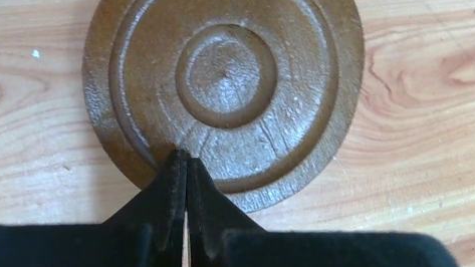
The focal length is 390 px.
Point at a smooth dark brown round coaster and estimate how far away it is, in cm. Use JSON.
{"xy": [225, 51], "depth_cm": 15.5}
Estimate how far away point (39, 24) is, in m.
0.160
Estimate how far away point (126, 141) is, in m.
0.153
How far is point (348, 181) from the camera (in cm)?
18.6
